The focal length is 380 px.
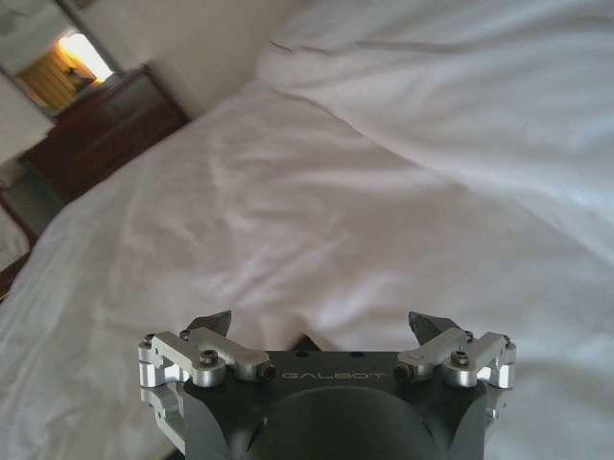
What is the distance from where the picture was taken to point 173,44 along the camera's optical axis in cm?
307.3

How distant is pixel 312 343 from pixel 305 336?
0.01 metres

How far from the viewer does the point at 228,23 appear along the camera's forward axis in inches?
122.84

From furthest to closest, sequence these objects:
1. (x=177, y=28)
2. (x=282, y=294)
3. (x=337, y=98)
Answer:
(x=177, y=28) → (x=337, y=98) → (x=282, y=294)

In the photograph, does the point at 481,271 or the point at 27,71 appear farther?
the point at 27,71

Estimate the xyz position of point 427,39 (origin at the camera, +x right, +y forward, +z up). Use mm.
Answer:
(174, 524, 271)

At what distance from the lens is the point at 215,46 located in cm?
316.5

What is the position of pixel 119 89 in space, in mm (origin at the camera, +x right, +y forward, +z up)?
(-1331, 2702, 1039)

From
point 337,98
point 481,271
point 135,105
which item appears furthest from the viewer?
point 135,105

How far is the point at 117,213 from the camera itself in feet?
3.42

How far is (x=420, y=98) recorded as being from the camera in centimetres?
47.8

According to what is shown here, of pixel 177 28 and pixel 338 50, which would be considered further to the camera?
pixel 177 28

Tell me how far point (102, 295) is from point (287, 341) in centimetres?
47.1

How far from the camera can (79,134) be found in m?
2.75

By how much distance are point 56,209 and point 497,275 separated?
348.4 cm

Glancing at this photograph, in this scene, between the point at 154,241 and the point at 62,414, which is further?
the point at 154,241

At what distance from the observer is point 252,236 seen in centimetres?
56.2

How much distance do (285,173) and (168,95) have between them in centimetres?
255.7

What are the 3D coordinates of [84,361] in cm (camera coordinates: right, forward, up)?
(-32.9, 56.2, -19.5)

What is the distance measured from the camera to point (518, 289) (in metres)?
0.29

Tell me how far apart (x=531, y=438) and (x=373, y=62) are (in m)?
0.54

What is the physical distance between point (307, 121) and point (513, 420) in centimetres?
66.8

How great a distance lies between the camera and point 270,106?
1002mm
